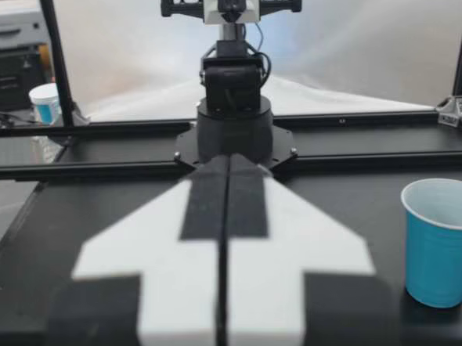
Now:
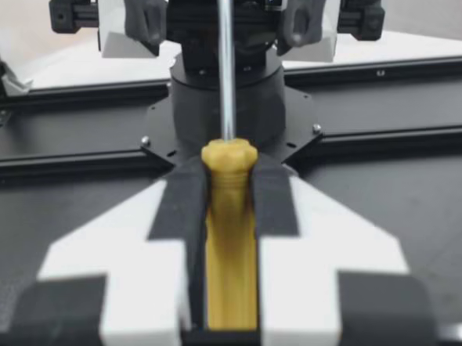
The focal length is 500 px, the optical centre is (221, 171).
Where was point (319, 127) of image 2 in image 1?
[295, 149]
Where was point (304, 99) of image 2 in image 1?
[287, 133]
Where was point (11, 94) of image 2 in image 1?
[76, 124]
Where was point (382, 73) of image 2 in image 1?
[343, 121]
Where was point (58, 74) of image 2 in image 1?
[110, 113]
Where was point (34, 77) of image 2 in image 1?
[93, 113]
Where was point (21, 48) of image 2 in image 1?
[86, 92]
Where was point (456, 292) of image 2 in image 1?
[372, 240]
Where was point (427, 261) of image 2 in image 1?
[357, 226]
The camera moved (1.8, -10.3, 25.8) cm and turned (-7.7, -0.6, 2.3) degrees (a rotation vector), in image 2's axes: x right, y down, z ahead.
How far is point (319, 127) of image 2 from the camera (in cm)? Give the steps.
Same point in image 1: (295, 149)
Lens distortion: small
With the camera's turn undone = (295, 149) rotated by (7.7, 0.6, -2.3) degrees = (299, 78)
Shift in y = 78 - 127 = -49 px
Pixels from centre = 78 - 171 = -93 px
Depth = (focal length * move down - pixels from centre * move ahead) / shift = (500 * (-10.3) - (-93) * 25.8) / (-49) = (-5150 - (-2399.4)) / (-49) = -2750.6 / (-49) = 56.1 cm
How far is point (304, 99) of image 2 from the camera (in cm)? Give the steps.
Same point in image 1: (287, 133)
Lens distortion: small
With the camera's turn undone = (287, 133) rotated by (7.7, 0.6, -2.3) degrees = (291, 61)
Shift in y = 61 - 99 = -38 px
Pixels from centre = 61 - 171 = -110 px
Depth = (focal length * move down - pixels from centre * move ahead) / shift = (500 * (-10.3) - (-110) * 25.8) / (-38) = (-5150 - (-2838)) / (-38) = -2312 / (-38) = 60.8 cm
